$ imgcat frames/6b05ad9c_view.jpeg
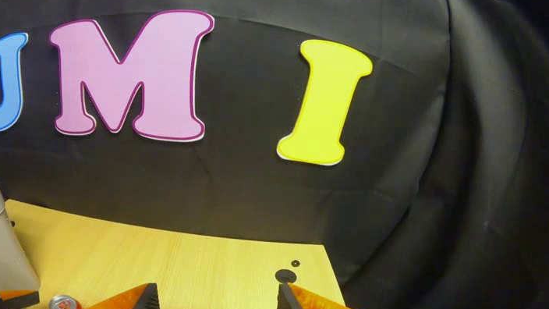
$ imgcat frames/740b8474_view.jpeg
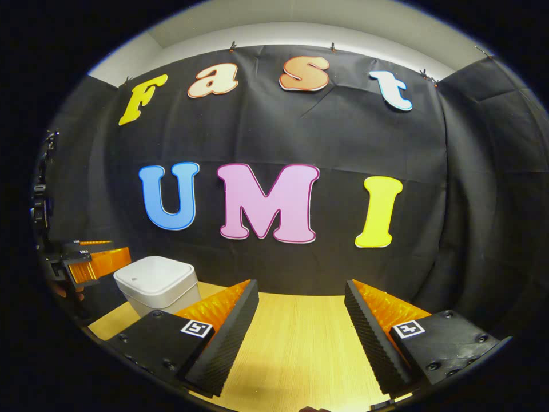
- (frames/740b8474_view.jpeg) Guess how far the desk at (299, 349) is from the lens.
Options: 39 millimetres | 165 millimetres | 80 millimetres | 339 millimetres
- 339 millimetres
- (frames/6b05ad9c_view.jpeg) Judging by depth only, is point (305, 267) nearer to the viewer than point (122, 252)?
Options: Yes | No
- No
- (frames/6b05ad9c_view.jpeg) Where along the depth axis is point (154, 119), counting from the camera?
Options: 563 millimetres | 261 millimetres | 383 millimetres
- 383 millimetres
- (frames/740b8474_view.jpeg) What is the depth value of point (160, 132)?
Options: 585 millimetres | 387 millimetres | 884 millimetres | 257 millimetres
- 585 millimetres
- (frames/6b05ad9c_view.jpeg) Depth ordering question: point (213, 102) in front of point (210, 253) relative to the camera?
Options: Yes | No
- Yes
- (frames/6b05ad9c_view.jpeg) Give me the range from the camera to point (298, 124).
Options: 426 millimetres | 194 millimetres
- 426 millimetres
